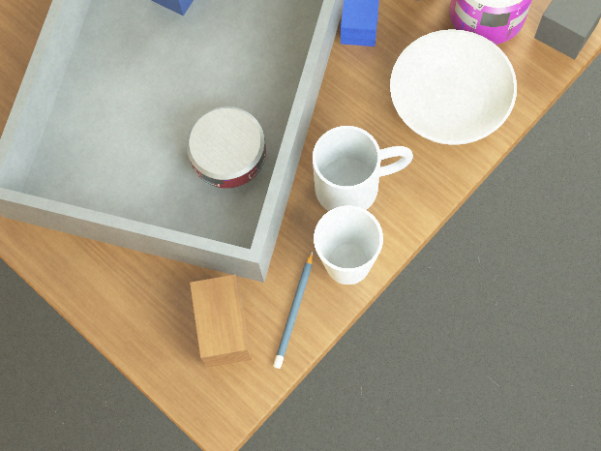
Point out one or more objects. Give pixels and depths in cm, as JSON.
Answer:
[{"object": "bowl", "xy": [453, 86], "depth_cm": 114.9}, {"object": "cup", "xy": [348, 243], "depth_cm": 109.7}, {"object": "cube", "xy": [570, 19], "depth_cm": 111.6}]

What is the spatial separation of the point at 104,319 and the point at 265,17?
39.2cm

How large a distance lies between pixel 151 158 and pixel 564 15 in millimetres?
475

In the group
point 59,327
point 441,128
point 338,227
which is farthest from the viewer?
point 59,327

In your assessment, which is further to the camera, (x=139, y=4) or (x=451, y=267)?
(x=451, y=267)

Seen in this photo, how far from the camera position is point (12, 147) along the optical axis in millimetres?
1079

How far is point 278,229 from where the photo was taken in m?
1.101

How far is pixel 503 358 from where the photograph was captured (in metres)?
1.852

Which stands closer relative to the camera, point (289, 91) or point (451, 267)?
point (289, 91)

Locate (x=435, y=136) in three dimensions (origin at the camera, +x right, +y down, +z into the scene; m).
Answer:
(0.147, -0.096, 1.117)

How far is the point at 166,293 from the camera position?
1.092 metres

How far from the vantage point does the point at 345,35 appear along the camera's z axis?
3.791 feet

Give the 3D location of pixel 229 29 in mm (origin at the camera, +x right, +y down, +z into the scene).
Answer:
(-81, -225, 1184)

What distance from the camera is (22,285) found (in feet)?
6.336

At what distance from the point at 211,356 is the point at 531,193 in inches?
42.68

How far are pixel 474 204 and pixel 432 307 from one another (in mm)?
216

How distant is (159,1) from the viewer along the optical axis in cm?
119.1

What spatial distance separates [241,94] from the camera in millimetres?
1158
